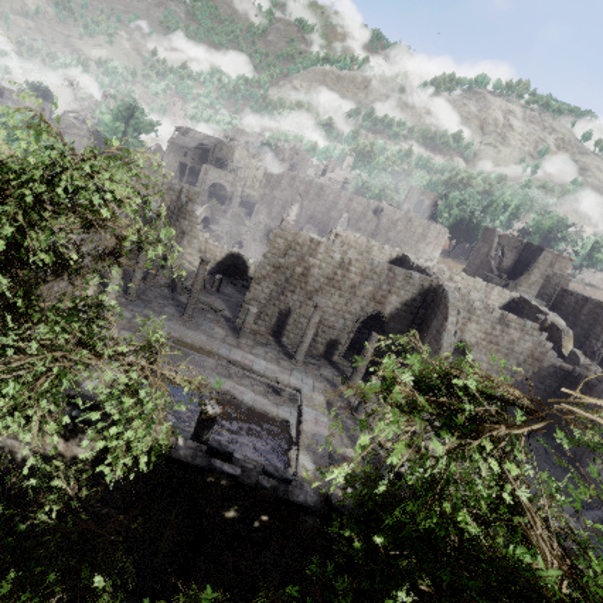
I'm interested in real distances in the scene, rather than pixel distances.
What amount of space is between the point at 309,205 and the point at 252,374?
55658 millimetres

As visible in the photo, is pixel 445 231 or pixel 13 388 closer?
pixel 13 388

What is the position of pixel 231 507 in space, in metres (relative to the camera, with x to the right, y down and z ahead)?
(-1.47, 4.17, 9.29)

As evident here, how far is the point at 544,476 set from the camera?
13.6 ft

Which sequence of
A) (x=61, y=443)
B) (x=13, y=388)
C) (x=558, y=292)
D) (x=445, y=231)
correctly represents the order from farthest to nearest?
(x=445, y=231)
(x=558, y=292)
(x=61, y=443)
(x=13, y=388)

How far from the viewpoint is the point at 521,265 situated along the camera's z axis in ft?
169

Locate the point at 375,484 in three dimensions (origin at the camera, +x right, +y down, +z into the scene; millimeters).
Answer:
(781, 2005, 5201)

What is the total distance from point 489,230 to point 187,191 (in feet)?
102

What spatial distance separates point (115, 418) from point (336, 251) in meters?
23.3

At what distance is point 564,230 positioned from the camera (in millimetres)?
81916

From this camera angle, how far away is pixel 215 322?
1087 inches

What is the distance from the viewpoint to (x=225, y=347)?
24090mm

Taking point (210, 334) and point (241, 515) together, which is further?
point (210, 334)

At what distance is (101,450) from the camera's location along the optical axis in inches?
352

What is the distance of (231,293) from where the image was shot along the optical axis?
3367 cm

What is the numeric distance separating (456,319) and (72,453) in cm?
2013

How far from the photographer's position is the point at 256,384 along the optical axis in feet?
75.9

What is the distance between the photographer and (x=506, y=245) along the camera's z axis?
167 ft

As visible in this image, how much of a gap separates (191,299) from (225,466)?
1757 centimetres

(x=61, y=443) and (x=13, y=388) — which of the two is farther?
(x=61, y=443)

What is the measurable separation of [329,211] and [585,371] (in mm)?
51433

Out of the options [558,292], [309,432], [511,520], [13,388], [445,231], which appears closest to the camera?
[511,520]

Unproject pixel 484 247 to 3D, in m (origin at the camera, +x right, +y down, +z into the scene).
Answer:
(18.46, -5.68, 48.82)
